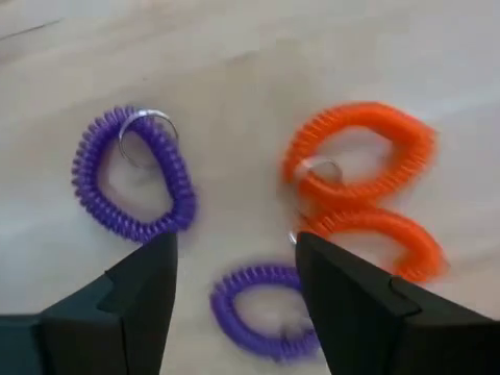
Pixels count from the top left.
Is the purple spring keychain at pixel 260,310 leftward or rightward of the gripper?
right
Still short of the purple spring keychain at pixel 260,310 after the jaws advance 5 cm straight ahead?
no
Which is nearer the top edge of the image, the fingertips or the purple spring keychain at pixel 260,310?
the fingertips
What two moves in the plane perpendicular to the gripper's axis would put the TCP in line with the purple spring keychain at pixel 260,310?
right: 1.3 cm and down: 5.3 cm
